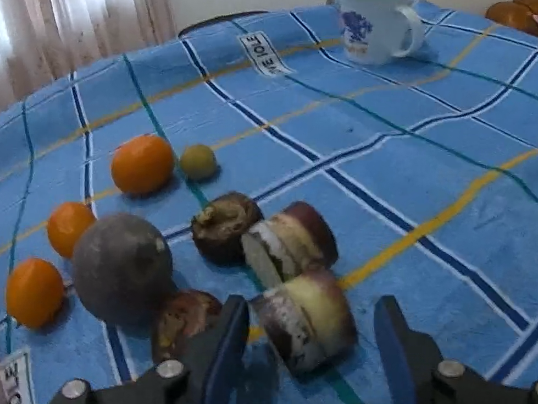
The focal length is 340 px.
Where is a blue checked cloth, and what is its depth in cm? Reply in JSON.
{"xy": [431, 174], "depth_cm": 19.6}
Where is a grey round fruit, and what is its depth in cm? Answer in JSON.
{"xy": [123, 270], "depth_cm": 11.7}
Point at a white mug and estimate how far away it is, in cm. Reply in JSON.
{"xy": [376, 22], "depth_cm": 33.4}
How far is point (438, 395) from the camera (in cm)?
6.8
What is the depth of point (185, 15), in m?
2.051
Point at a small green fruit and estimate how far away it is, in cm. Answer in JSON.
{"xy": [198, 162], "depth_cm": 21.4}
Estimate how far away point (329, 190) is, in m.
0.197
